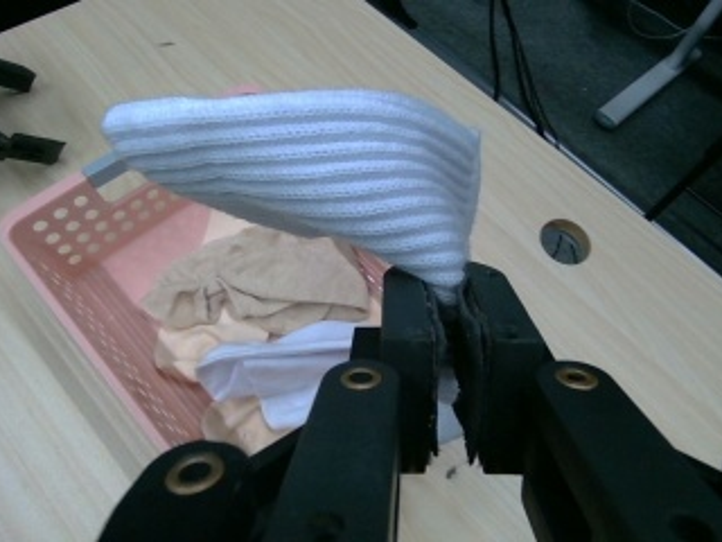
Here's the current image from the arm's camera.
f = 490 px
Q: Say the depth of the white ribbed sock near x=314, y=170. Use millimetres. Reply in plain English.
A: The white ribbed sock near x=314, y=170 appears at a camera distance of 89mm.
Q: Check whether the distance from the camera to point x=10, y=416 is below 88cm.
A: yes
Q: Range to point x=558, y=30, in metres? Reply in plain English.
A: The depth of point x=558, y=30 is 1.568m.
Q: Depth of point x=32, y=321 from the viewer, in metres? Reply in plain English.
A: The range from the camera to point x=32, y=321 is 0.392m.
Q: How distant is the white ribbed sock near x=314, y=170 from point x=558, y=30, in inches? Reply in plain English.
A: The straight-line distance between point x=558, y=30 and the white ribbed sock near x=314, y=170 is 70.7in.
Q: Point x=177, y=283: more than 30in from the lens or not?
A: no
